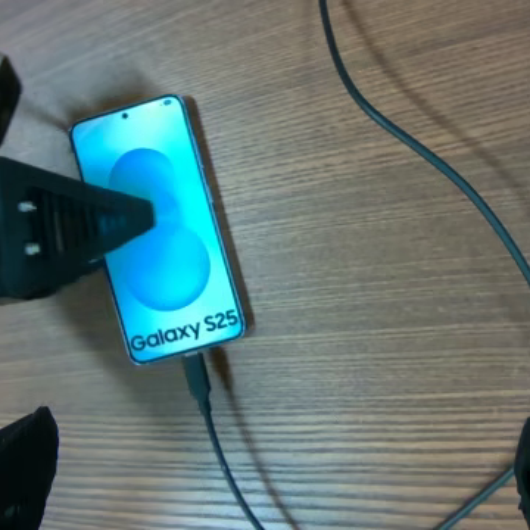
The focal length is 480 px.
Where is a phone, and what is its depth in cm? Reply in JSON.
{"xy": [178, 306], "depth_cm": 28.3}
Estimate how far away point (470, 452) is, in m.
0.241
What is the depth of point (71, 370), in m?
0.328
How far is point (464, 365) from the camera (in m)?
0.239
